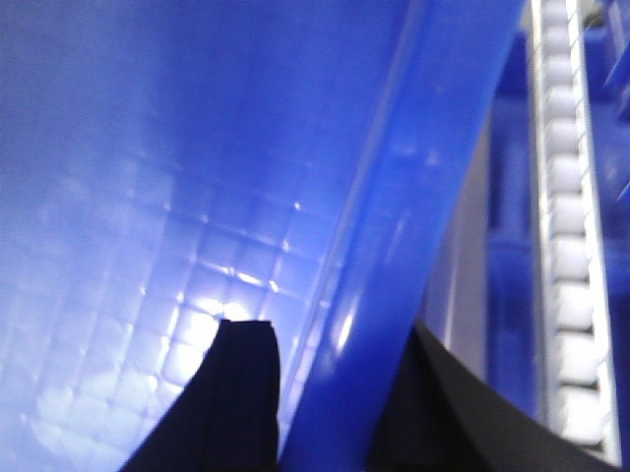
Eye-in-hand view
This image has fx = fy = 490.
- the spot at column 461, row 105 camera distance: 0.079m
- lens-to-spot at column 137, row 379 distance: 0.254m
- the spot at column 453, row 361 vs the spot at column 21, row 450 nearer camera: the spot at column 453, row 361
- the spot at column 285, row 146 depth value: 0.248m
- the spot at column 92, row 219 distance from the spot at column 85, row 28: 0.100m
